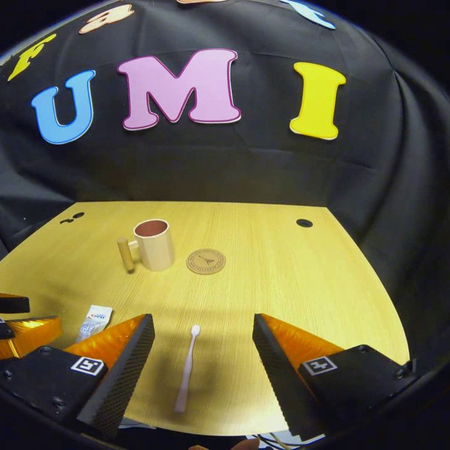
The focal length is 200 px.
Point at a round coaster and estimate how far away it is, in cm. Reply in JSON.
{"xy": [205, 261], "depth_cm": 42.2}
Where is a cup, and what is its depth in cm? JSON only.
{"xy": [153, 244], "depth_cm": 36.5}
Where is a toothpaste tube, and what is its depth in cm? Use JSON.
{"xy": [97, 317], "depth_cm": 28.5}
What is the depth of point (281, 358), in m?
0.079
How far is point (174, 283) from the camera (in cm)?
37.0
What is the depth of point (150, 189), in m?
0.723
